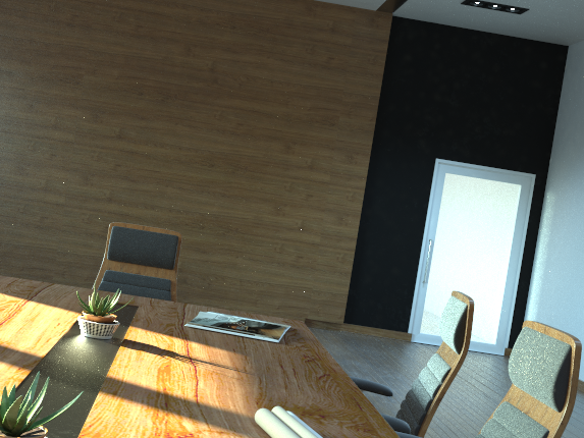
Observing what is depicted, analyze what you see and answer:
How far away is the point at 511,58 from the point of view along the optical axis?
10681mm

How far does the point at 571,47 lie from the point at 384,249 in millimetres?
3197

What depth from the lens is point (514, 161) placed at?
1072 cm

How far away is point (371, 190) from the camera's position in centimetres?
1055

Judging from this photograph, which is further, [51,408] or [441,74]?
[441,74]

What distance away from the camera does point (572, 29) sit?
32.5ft

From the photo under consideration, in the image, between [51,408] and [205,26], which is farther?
[205,26]

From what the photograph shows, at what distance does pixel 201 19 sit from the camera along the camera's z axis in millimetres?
10171

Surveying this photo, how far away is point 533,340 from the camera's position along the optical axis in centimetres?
271

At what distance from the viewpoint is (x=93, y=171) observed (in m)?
10.1

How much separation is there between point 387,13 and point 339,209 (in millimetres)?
2310

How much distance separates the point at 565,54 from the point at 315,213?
3492 mm

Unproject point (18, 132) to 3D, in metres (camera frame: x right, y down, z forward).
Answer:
(-3.07, -0.97, 9.99)

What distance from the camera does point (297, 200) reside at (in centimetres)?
1036

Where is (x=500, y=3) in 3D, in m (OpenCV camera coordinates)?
(2.11, -2.19, 9.26)

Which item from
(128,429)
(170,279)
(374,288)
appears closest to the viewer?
(128,429)

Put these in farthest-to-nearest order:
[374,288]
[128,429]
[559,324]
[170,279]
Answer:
[374,288] > [559,324] > [170,279] > [128,429]

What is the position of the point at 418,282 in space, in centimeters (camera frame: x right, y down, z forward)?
(147, 74, 1063)

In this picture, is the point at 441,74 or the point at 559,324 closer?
the point at 559,324

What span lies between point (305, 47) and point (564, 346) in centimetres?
816

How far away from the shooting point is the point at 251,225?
1031 centimetres

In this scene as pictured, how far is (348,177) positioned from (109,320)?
24.5 feet

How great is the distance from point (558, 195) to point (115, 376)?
863 centimetres
